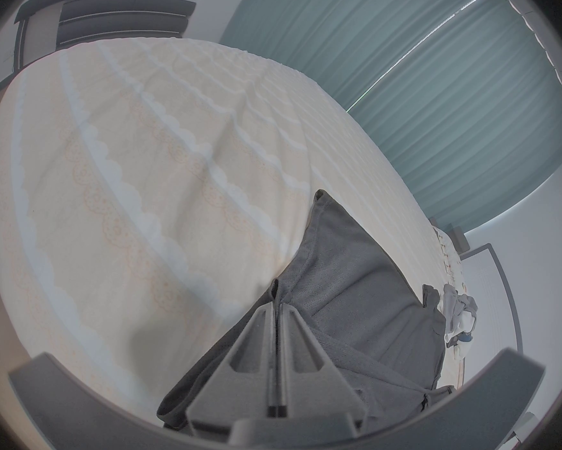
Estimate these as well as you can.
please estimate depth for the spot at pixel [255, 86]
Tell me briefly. Roughly 288 millimetres.
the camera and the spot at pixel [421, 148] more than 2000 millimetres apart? nope
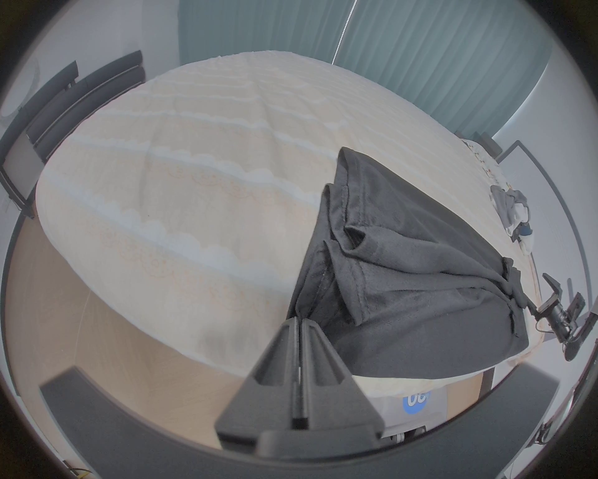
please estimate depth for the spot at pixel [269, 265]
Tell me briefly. Roughly 106 millimetres.
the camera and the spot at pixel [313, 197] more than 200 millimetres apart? nope
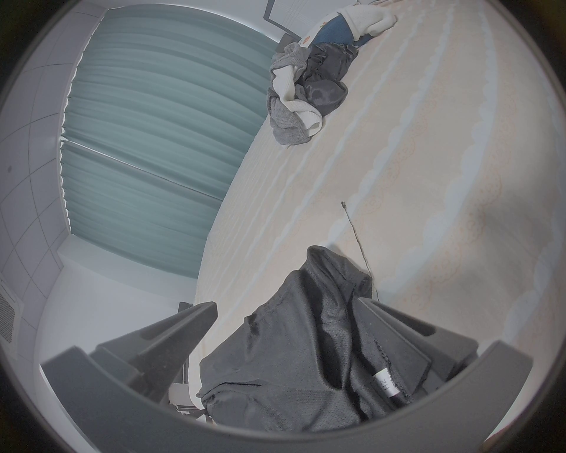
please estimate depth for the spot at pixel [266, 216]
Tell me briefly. Roughly 322 millimetres.
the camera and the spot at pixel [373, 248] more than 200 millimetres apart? nope
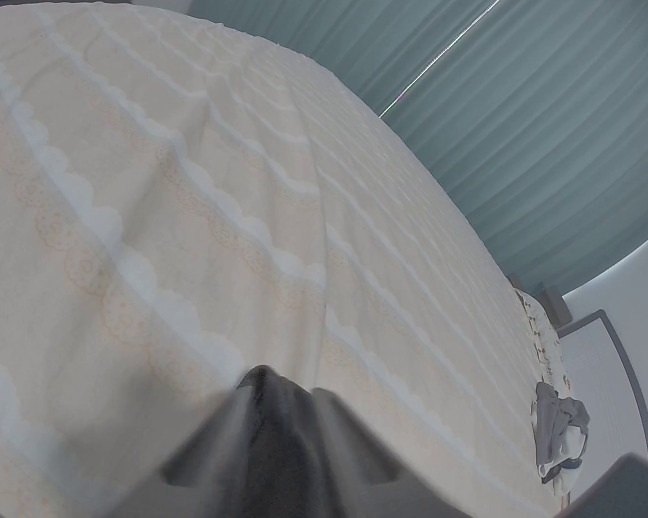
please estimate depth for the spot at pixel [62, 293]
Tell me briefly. Roughly 65 millimetres.
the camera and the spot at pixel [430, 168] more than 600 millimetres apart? yep
